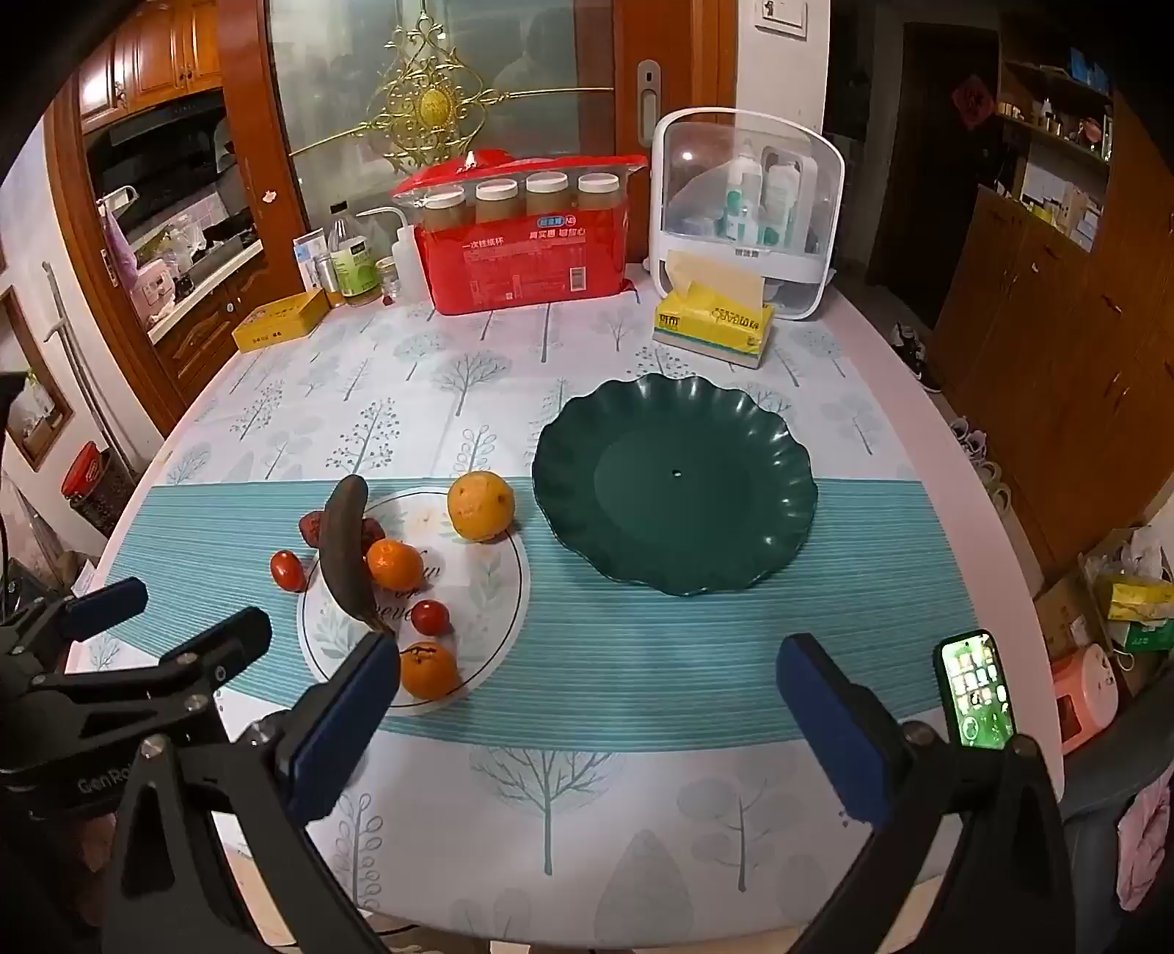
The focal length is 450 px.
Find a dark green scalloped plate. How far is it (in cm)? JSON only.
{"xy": [682, 488], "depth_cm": 37.1}
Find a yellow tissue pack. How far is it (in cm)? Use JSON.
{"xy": [715, 312], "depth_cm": 46.8}
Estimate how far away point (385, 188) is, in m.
0.600
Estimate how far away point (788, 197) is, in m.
0.479
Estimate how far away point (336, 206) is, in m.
0.527
